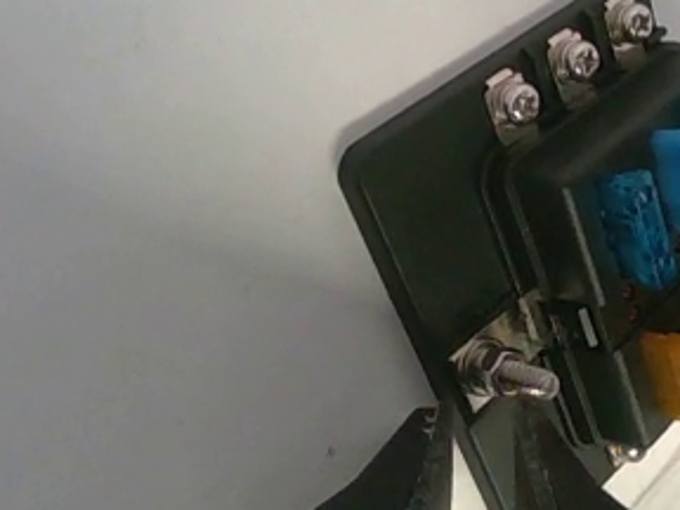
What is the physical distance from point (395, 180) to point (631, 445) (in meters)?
0.06

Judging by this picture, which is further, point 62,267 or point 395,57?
point 395,57

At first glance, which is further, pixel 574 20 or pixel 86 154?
pixel 574 20

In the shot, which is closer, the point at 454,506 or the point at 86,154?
the point at 86,154

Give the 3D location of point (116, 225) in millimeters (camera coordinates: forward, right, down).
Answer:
(113, -26, -3)

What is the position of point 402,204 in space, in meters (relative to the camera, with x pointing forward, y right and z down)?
(0.131, 0.009, -0.007)

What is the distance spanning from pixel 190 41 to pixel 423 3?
36 mm

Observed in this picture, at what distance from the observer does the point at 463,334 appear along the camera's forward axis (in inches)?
5.49

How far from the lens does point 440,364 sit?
0.456ft

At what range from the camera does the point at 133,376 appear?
11.7cm

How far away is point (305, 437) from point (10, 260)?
1.87 inches

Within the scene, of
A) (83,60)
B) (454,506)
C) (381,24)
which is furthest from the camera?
(454,506)

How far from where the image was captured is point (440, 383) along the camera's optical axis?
14.0 centimetres

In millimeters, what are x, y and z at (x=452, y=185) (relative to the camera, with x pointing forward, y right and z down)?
(134, 16, -10)

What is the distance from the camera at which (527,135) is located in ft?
0.45

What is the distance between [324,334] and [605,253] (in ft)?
0.14

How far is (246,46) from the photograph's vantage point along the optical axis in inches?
4.67

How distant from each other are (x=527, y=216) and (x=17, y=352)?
6.9cm

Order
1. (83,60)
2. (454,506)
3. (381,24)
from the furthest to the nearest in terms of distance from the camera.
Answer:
(454,506) > (381,24) > (83,60)

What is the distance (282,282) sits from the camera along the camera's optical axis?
0.13 meters

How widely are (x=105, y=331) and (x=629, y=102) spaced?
0.262 feet

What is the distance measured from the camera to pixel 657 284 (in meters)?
0.13

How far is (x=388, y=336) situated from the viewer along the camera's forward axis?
5.47 inches
